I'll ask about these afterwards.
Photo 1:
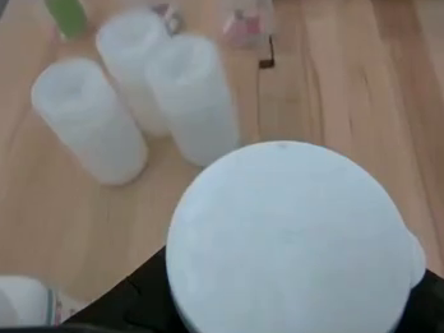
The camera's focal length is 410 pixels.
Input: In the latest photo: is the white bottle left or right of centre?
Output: left
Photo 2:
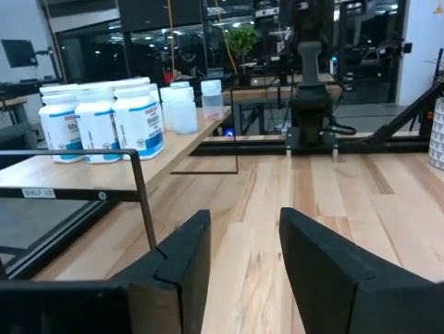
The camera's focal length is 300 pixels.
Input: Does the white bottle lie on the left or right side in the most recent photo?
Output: left
